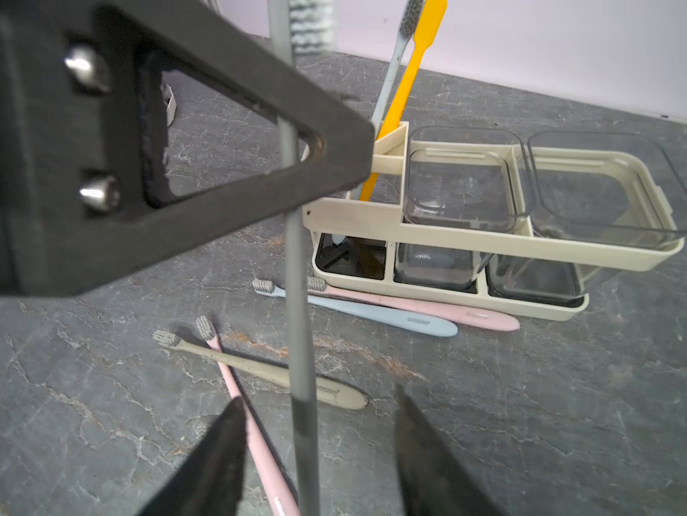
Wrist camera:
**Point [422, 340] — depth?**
25 centimeters.

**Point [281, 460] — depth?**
21 centimeters.

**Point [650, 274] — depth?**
28 centimeters.

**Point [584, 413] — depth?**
23 centimeters.

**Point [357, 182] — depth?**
7 centimeters.

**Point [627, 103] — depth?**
40 centimeters.

